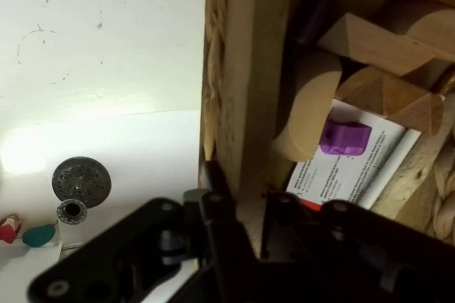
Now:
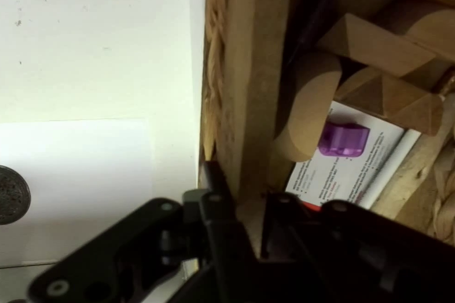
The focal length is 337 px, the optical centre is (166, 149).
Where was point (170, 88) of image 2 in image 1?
hidden
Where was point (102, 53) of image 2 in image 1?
[176, 49]
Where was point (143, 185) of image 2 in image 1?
hidden
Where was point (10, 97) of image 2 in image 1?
[92, 95]
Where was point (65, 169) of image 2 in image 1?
[141, 157]
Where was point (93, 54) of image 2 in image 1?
[167, 50]
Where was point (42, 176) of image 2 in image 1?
[121, 164]
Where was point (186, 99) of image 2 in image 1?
hidden
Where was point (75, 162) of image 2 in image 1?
[150, 150]
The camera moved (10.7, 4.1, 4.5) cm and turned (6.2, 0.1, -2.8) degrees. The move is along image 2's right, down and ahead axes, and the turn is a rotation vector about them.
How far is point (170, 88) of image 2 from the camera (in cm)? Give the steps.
Same point in image 1: hidden, so can't triangulate
Depth by eye ≈ 47.8 cm
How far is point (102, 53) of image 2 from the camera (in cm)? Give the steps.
Same point in image 1: (176, 49)
Lens distortion: small
Without the rotation = (176, 49) rotated by (-6.2, -0.1, 2.8) degrees = (179, 88)
Shift in x = 179 - 102 = 77 px
Pixels from centre = 179 - 166 = 13 px
Depth = (focal length × move right - pixels from centre × move ahead) / shift = (337 × 10.7 - 13 × 4.5) / 77 = (3605.9 - 58.5) / 77 = 3547.4 / 77 = 46.1 cm
